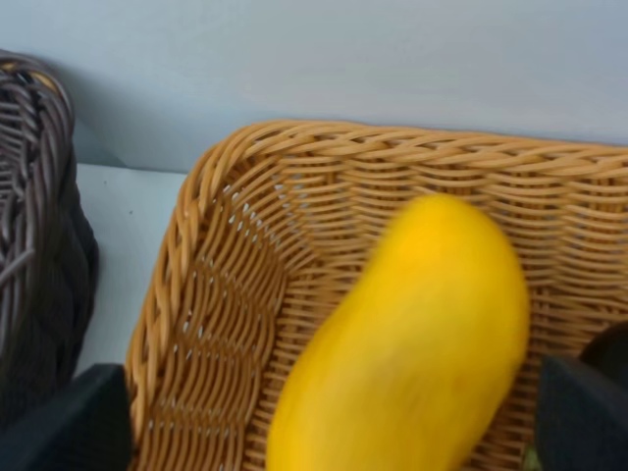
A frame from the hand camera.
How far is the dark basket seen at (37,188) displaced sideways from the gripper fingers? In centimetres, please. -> 13.2 to the left
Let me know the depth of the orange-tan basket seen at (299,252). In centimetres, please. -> 33.7
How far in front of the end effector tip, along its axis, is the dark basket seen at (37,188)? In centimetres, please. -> 16.6
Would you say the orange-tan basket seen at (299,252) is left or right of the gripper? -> left
